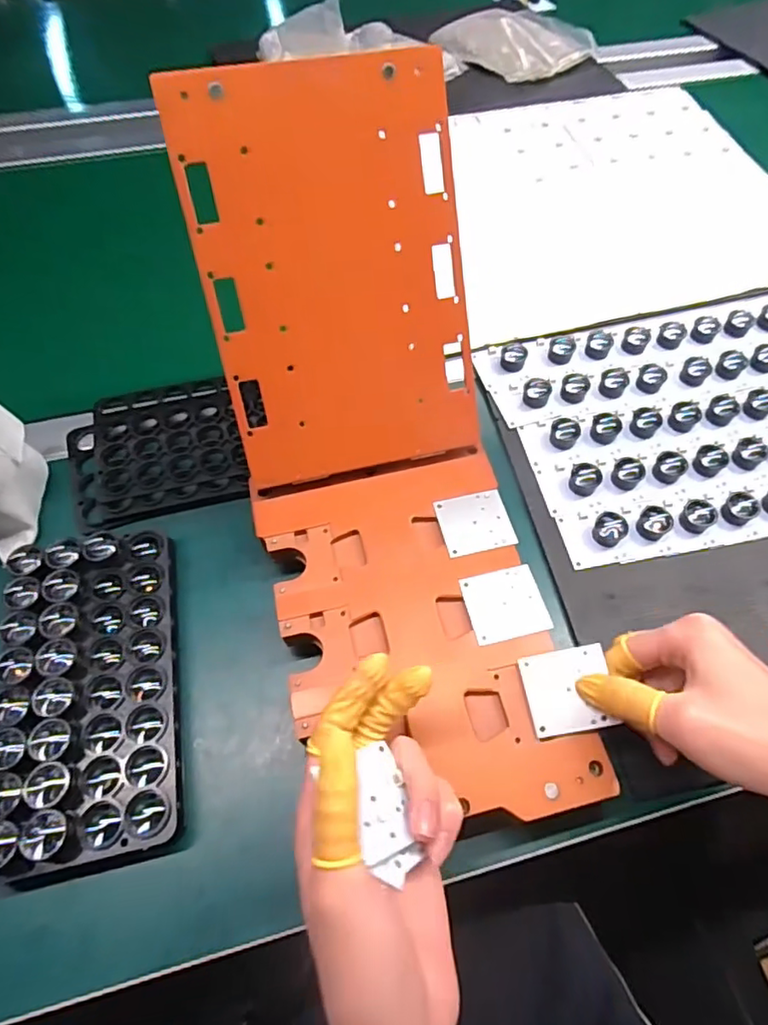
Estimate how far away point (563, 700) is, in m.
0.33
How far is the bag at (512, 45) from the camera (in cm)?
79.0
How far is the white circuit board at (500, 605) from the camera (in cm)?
36.1
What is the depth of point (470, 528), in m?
0.39
